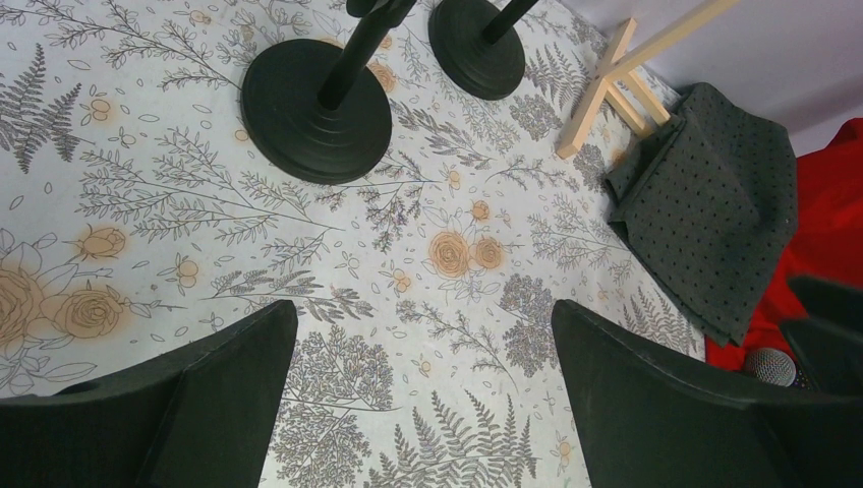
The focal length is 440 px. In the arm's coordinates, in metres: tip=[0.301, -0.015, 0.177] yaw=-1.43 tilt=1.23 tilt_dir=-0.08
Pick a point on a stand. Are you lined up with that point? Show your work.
Stand: at (474, 40)
Where the gripper would land, going straight down: (299, 340)
Gap right in the picture: about 0.134 m
Gap up in the picture: about 0.286 m
Picture right, in the arm's axes = (cos(yaw), sin(yaw)) = (cos(-1.43), sin(-1.43)) = (0.140, -0.990)
Picture up, in the arm's axes = (-sin(yaw), cos(yaw)) = (0.990, 0.140)
Move = gap right * picture right + gap up * picture up = 0.134 * (0.140, -0.990) + 0.286 * (0.990, 0.140) = (0.302, -0.093) m
Goal = tip + move = (0.301, -0.015) + (0.302, -0.093) = (0.603, -0.108) m
Length of the move = sqrt(0.302^2 + (-0.093)^2) = 0.316 m
Lined up (within 0.02 m)? 0.316 >= 0.02, so no
